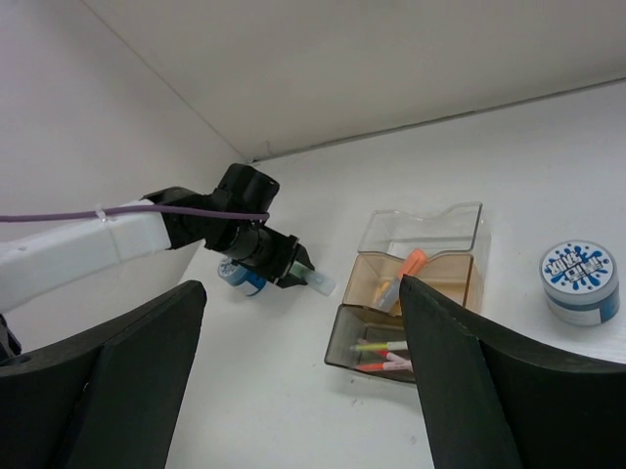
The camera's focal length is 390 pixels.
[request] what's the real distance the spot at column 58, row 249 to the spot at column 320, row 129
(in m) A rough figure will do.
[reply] about 0.64 meters
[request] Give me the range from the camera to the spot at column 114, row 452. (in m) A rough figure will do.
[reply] about 0.08 meters
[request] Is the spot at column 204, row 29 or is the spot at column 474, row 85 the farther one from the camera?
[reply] the spot at column 204, row 29
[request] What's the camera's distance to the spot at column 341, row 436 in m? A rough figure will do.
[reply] about 0.48 meters
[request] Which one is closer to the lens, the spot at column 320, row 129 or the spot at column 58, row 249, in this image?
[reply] the spot at column 58, row 249
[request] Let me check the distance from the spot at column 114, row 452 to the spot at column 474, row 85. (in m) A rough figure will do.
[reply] about 0.73 meters
